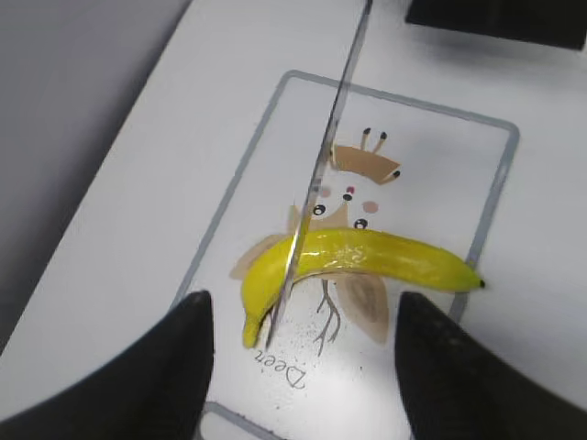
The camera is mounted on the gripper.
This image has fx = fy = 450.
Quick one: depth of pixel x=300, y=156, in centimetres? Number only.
40.7
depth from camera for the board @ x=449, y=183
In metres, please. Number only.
0.370
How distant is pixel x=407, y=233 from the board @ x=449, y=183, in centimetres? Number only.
5.4
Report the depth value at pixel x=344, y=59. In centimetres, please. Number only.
43.1
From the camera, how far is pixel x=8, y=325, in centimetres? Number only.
45.4
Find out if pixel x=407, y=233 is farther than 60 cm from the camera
no
